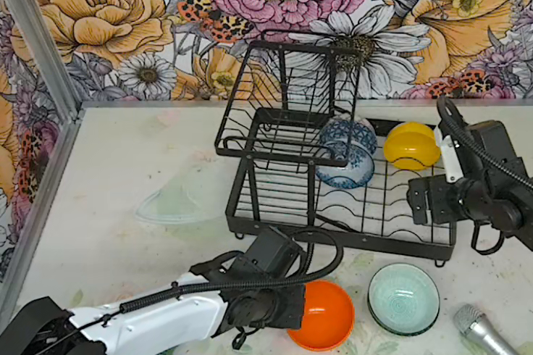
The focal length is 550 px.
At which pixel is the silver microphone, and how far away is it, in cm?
(471, 318), 87.4 cm
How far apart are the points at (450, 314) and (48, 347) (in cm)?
64.2
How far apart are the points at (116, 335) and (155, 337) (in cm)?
6.0
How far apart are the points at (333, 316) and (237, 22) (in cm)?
60.9
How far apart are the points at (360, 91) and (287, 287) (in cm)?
58.9
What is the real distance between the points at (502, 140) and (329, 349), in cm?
43.3
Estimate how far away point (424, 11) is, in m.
1.098
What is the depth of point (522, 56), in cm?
118.9
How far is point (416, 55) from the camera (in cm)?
118.5
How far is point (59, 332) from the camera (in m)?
0.490
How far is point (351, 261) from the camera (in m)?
0.990
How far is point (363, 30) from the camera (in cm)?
113.2
